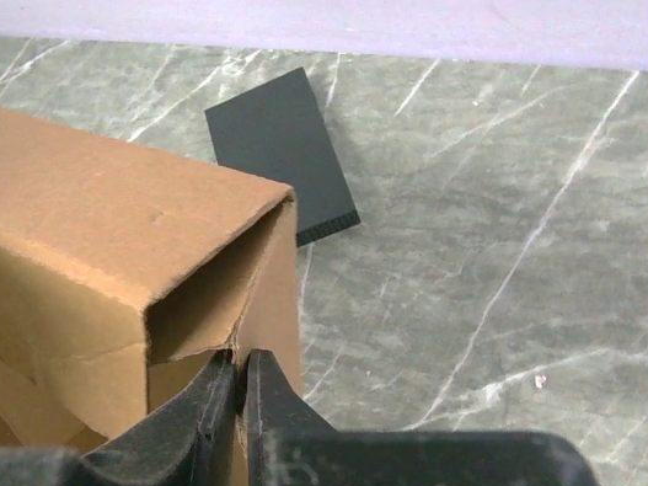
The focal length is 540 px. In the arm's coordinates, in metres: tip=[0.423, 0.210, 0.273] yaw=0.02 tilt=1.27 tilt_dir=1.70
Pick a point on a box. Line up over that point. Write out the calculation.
Box: pixel (69, 257)
Where the gripper would land: (244, 359)
Offset right in the picture ≈ -0.033 m
Offset up in the picture ≈ 0.020 m
Picture right, in the arm's axes = (cos(yaw), sin(yaw)) = (cos(0.02), sin(0.02)) = (1.000, 0.020)
Picture up, in the arm's axes = (-sin(yaw), cos(yaw)) = (-0.020, 1.000)
Move = offset right · picture right + offset up · picture up = -0.033 · (1.000, 0.020) + 0.020 · (-0.020, 1.000) = (-0.033, 0.019) m
Target = tip + move = (0.423, 0.210) + (-0.033, 0.019) = (0.390, 0.229) m
Length of the move = √((-0.033)² + 0.019²) = 0.038 m
Lined up already (within 0.02 m)? 0.038 ≥ 0.02, so no
